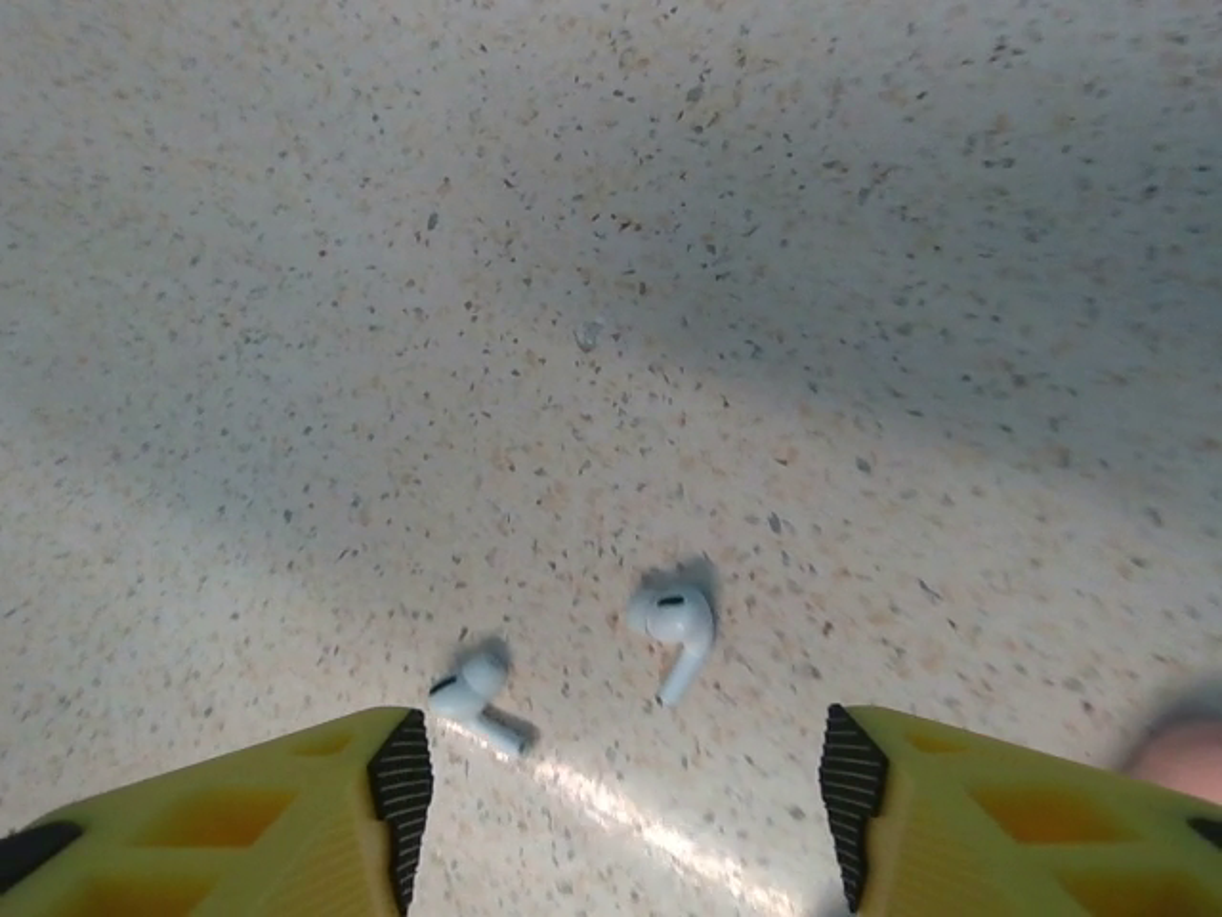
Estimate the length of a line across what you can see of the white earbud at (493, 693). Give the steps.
Physical size ≈ 2.0 cm
Endpoints: (472, 729), (507, 670)
Size in the image = √((507 - 472)² + (729 - 670)²) = 69 px
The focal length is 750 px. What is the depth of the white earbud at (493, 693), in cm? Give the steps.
Depth = focal length · physical size / size in the image = 750 · 2.0 / 69 = 21.7 cm
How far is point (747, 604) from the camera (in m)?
0.196
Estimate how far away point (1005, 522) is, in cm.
17.7
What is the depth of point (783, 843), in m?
0.191
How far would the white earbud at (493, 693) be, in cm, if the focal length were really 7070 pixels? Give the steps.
Depth = focal length · physical size / size in the image = 7070 · 2.0 / 69 = 204.9 cm
